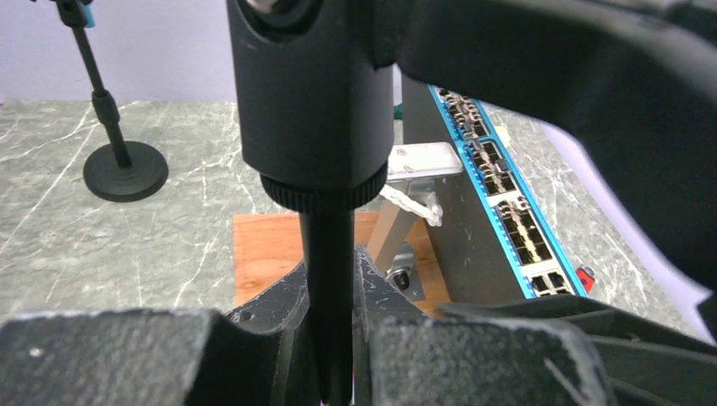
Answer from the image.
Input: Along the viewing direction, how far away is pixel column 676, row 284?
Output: About 72.4 cm from the camera.
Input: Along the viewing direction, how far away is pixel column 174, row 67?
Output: About 61.2 cm from the camera.
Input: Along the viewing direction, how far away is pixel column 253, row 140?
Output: About 6.6 cm from the camera.
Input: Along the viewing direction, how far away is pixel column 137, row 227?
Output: About 50.6 cm from the camera.
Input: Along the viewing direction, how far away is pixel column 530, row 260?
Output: About 28.7 cm from the camera.
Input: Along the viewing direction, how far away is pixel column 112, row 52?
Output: About 56.5 cm from the camera.
